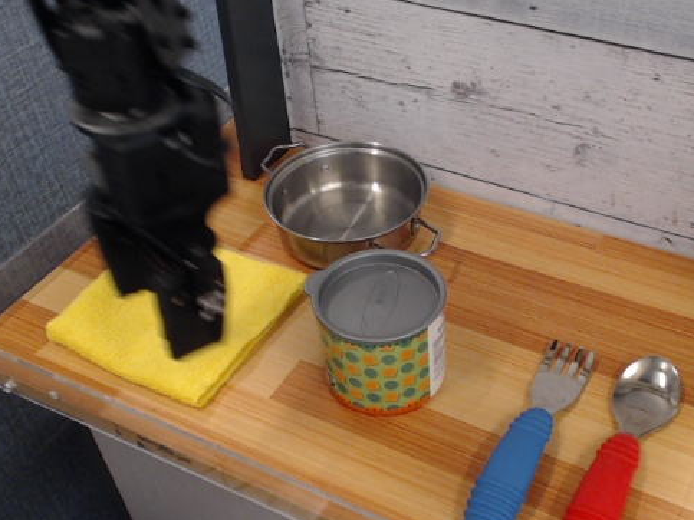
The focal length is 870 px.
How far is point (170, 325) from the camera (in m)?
0.373
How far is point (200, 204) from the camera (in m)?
0.368
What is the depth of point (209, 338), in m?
0.396
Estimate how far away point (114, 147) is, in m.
0.339
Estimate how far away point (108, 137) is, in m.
0.339
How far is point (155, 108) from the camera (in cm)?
33.7
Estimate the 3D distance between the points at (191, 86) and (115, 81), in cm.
3.7
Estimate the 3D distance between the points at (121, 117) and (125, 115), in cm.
0.2
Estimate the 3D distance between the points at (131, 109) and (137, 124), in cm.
0.7
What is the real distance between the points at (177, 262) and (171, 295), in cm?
1.4
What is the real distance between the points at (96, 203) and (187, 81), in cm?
7.7
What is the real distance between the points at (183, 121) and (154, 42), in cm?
3.8
